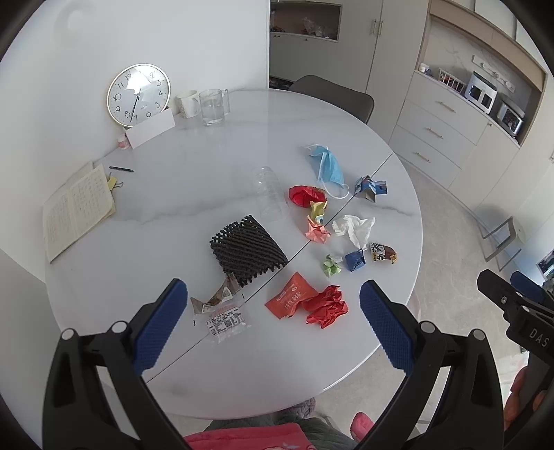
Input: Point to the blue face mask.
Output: (327, 168)
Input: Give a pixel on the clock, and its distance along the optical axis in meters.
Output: (138, 93), 0.547 metres
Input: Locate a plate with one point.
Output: I don't see any plate in this image.
